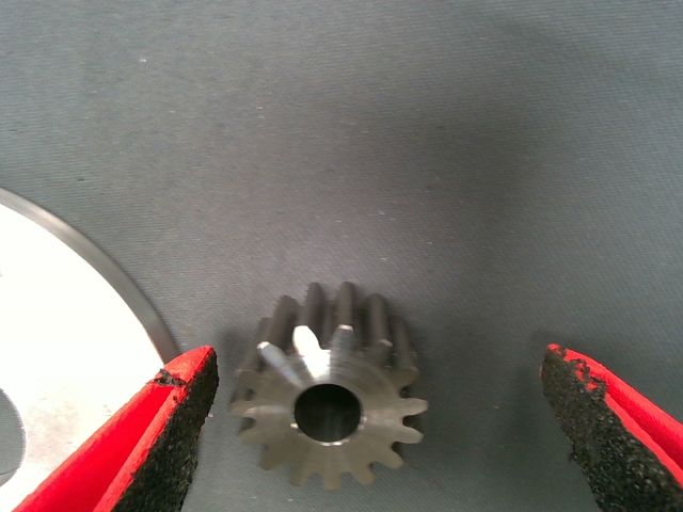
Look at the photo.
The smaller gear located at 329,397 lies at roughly 9.0 cm from the camera.
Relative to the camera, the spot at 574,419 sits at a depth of 8.6 cm.
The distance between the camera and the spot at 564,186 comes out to 9.8 cm.
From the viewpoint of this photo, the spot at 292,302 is 10.5 cm away.
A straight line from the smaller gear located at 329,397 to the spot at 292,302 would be 2.6 cm long.
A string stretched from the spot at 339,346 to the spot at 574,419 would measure 5.3 cm.
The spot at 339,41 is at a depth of 9.1 cm.
